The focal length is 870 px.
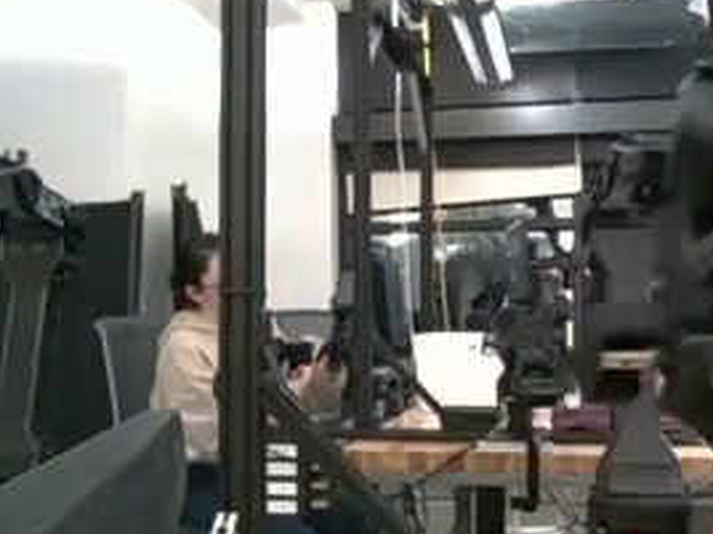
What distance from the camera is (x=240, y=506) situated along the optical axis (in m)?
0.798

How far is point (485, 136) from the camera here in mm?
4601

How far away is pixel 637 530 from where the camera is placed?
0.716m

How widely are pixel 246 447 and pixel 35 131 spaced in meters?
3.245

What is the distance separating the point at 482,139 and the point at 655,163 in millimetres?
4160

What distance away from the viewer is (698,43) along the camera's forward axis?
4.545 metres

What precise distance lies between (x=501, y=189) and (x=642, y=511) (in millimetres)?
3961

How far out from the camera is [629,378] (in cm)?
45.6

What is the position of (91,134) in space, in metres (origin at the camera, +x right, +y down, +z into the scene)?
(-1.077, -0.541, 3.683)

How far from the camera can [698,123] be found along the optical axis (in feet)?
1.497

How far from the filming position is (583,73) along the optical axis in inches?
177.11

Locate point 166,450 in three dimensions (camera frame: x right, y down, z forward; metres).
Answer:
(-0.022, 0.021, 0.101)

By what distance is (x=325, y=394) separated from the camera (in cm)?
195.5

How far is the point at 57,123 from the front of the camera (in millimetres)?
3712

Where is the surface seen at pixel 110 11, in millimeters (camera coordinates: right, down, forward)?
(-1014, -1057, 3747)
